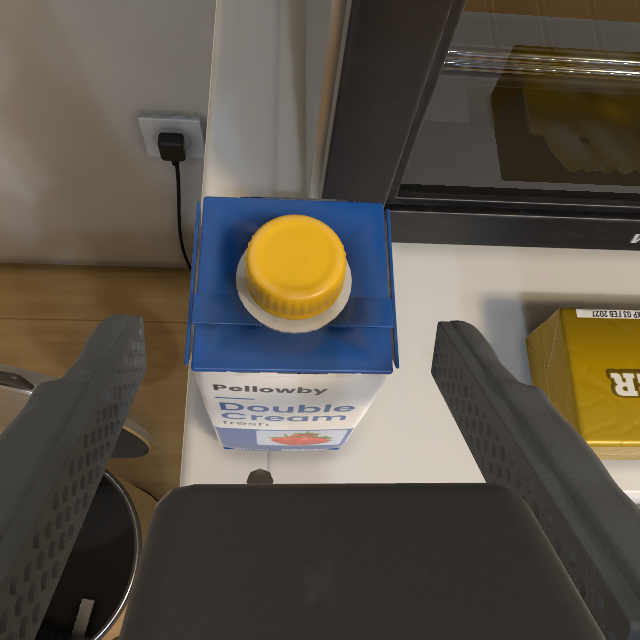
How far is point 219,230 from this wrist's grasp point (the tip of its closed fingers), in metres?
0.04

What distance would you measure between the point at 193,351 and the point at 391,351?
0.05 meters

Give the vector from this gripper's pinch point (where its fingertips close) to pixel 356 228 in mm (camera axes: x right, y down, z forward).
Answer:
(18, -34, 5)

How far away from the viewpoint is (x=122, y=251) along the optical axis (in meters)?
1.16

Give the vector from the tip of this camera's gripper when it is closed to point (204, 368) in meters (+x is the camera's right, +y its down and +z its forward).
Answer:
(-0.022, 0.006, -0.014)

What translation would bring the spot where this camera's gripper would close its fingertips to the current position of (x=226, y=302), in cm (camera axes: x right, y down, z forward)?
(-1.7, -1.2, -0.7)

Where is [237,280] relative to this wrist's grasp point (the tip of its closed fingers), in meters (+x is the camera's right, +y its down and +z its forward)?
(-0.015, -0.018, -0.005)

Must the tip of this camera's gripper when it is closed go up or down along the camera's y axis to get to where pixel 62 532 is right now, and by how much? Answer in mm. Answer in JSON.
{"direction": "down", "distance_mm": 29}

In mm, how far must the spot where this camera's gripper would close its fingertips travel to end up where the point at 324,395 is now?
19

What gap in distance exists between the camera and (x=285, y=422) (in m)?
0.21

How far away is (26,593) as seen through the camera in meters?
0.09

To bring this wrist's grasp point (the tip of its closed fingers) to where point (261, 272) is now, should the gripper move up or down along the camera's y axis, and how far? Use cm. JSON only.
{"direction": "up", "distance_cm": 1.9}

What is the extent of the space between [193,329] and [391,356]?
2.13 inches

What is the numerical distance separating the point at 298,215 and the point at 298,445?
12.2cm

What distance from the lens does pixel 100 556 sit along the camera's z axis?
99.2cm

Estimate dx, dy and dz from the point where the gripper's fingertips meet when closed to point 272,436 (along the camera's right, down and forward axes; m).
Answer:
(-0.011, 0.038, 0.062)

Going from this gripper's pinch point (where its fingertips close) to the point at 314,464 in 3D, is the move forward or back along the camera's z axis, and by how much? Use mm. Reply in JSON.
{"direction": "forward", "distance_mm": 99}

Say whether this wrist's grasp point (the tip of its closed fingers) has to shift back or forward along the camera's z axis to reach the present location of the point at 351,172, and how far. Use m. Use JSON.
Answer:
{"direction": "forward", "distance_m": 0.066}

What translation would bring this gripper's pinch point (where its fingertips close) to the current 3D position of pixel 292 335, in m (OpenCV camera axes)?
(0.000, -0.003, -0.009)

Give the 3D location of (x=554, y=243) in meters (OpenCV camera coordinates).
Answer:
(0.114, -0.037, 0.290)
